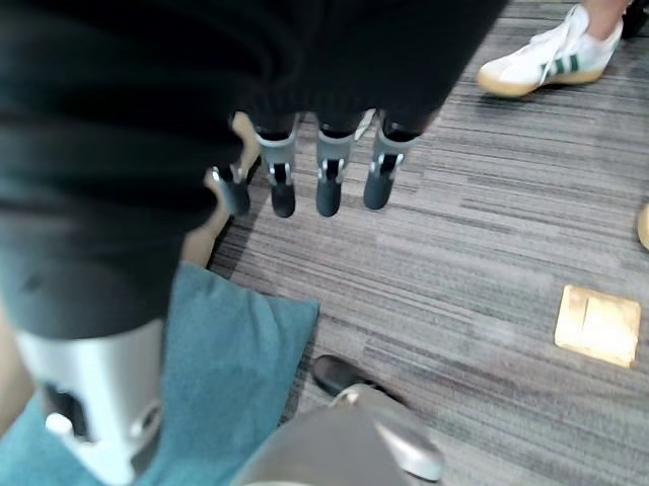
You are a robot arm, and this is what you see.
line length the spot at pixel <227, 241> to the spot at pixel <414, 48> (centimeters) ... 74.9
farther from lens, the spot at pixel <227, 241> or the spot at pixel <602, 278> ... spot at pixel <227, 241>
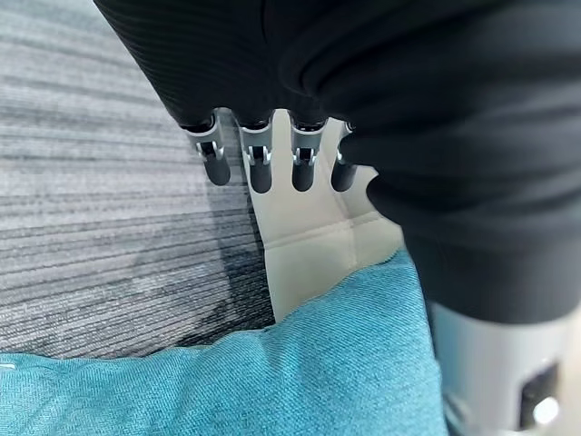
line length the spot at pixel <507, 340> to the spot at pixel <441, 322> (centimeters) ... 1.4
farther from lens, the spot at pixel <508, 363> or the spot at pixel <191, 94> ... spot at pixel <191, 94>
